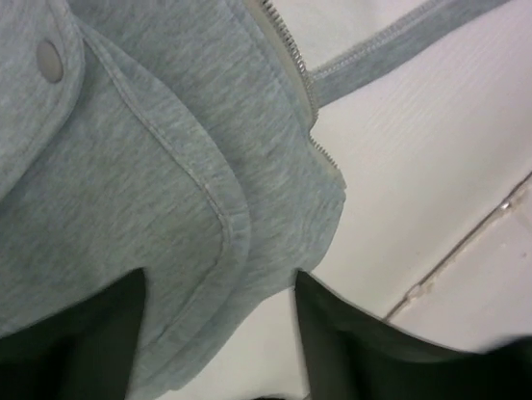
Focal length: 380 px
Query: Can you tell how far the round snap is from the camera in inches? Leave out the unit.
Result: 6
